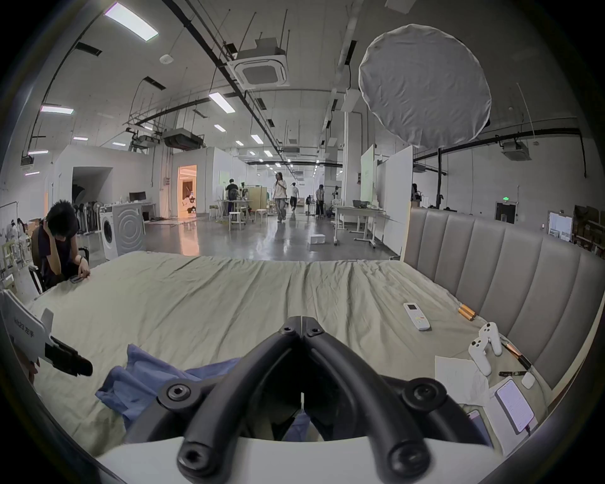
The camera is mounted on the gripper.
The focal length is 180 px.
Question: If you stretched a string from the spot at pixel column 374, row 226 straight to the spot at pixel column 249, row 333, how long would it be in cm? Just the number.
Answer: 378

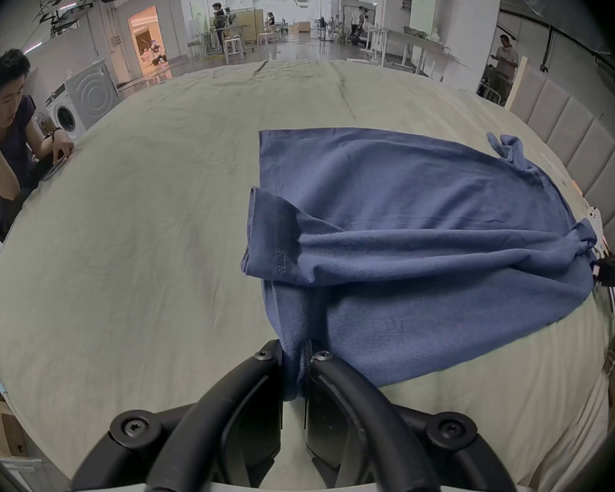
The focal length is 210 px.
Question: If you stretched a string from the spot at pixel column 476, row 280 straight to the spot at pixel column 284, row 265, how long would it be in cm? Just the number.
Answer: 16

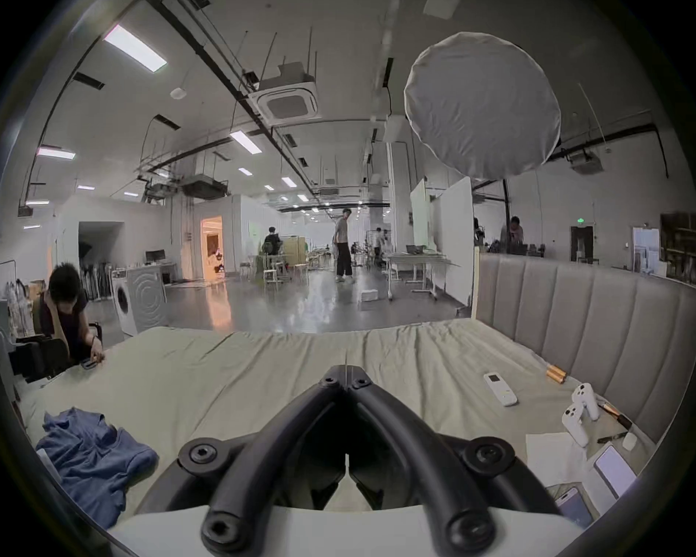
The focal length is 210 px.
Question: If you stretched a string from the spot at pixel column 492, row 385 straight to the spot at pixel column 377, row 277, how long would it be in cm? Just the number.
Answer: 499

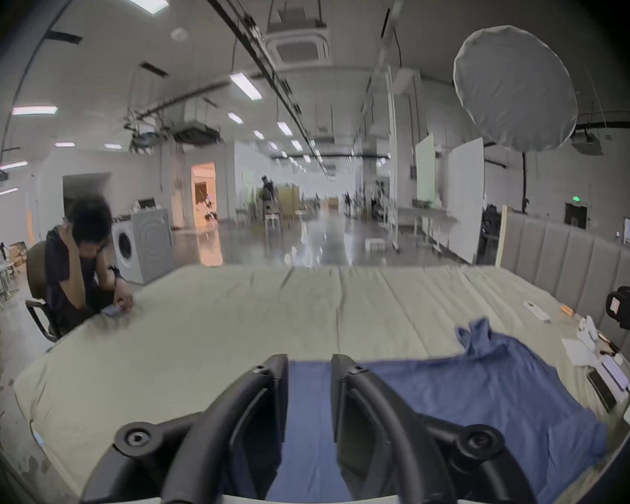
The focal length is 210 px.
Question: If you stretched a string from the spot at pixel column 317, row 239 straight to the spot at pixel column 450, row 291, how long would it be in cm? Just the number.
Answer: 361

